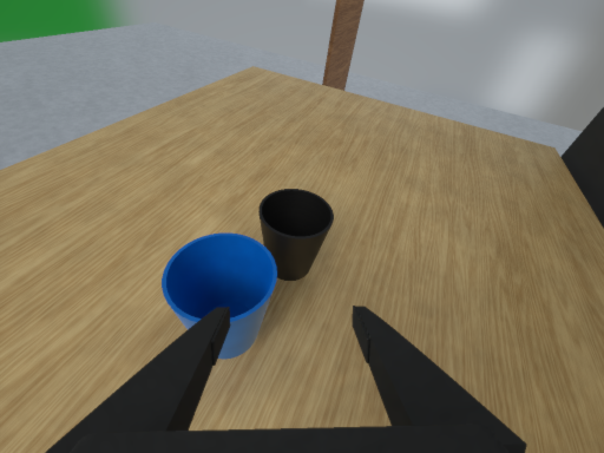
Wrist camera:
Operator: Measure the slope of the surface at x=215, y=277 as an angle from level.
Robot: 82°
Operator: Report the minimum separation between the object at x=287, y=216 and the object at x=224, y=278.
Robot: 1.0 in
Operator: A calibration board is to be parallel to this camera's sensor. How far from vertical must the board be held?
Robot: 43°
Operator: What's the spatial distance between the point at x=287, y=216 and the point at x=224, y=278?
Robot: 4.2 in
